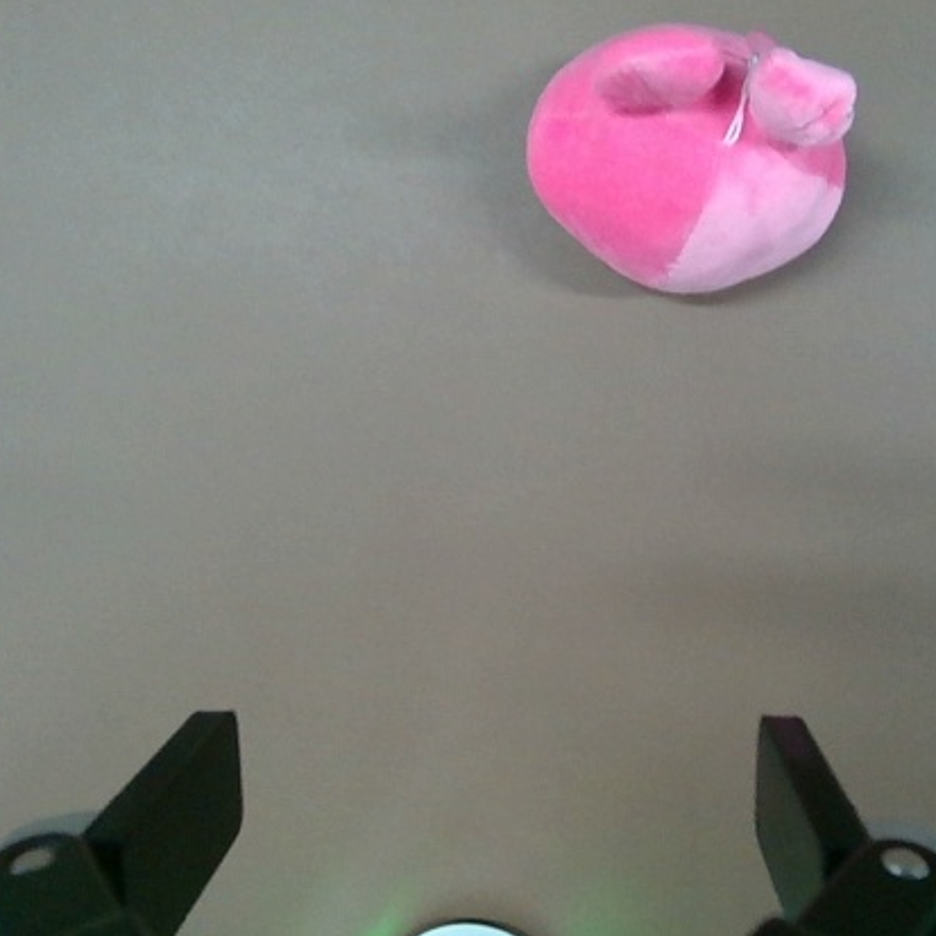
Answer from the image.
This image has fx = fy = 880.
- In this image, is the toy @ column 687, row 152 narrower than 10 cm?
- No
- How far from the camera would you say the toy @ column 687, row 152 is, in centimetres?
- The z-distance from the camera to the toy @ column 687, row 152 is 43.8 cm.
